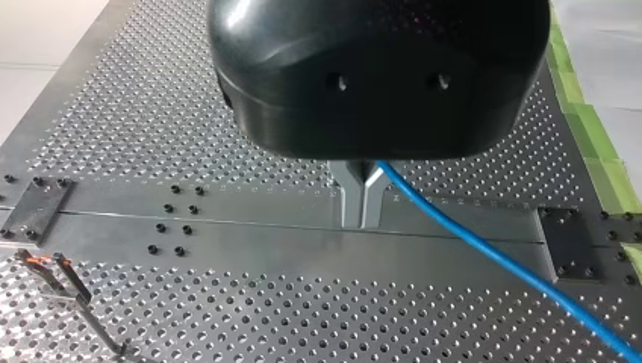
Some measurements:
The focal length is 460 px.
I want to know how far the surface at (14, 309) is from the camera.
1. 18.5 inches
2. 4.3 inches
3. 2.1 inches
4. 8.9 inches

1

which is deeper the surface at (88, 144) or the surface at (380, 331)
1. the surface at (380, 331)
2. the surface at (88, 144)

2

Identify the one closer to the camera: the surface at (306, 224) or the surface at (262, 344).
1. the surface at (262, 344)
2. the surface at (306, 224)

1

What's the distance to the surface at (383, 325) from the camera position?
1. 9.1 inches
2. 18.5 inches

2

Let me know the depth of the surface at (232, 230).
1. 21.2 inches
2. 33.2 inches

1

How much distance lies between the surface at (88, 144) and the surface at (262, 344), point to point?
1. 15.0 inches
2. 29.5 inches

1

